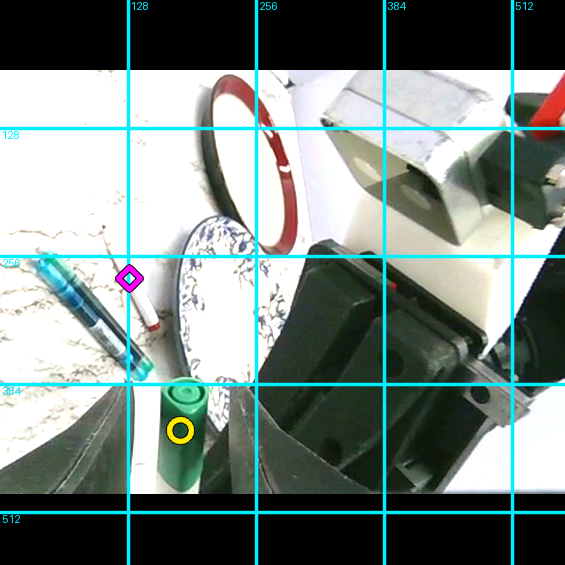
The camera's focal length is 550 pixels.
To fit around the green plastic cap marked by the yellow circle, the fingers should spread 1 cm.
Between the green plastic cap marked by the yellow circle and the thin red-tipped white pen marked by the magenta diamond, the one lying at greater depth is the thin red-tipped white pen.
